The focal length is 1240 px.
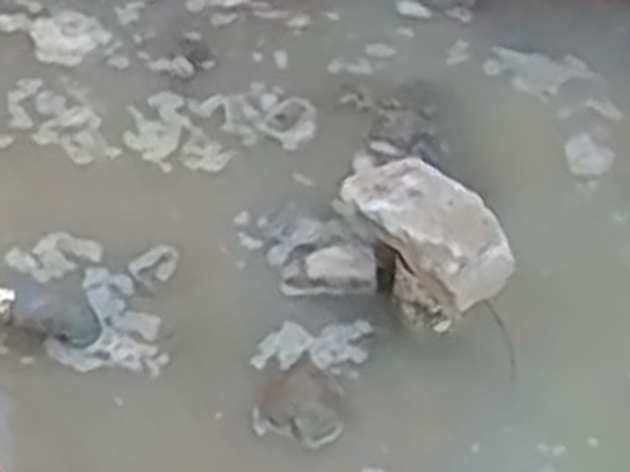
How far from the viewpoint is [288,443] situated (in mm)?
1318

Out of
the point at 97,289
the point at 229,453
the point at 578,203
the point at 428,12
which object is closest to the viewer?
the point at 229,453

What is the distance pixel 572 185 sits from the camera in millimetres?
1640

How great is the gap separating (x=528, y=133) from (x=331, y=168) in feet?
0.938

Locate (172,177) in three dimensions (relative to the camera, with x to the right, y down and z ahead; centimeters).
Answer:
(-18.5, -7.6, 160.5)

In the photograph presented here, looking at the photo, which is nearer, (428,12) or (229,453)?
(229,453)

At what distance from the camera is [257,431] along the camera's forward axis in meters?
1.330

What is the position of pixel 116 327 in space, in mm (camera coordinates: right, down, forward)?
(-228, 105, 1423)

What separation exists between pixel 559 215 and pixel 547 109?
0.184m

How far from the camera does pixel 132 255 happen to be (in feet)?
4.969

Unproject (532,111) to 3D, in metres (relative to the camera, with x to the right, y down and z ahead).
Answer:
(0.302, -0.173, 1.726)

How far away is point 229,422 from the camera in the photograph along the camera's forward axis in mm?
1346

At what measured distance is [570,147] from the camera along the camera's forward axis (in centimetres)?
167.7

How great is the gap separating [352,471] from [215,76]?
689 mm

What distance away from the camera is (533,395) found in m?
1.388

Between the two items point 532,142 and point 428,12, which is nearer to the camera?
point 532,142

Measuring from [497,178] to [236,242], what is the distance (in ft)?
1.227

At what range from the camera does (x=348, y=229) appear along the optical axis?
1536 mm

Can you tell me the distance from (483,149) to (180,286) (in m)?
0.482

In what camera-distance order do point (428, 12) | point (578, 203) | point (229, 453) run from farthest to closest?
point (428, 12) → point (578, 203) → point (229, 453)

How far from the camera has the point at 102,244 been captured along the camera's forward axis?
1501 mm

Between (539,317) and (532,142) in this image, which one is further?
(532,142)

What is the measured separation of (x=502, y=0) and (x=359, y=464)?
0.999 metres
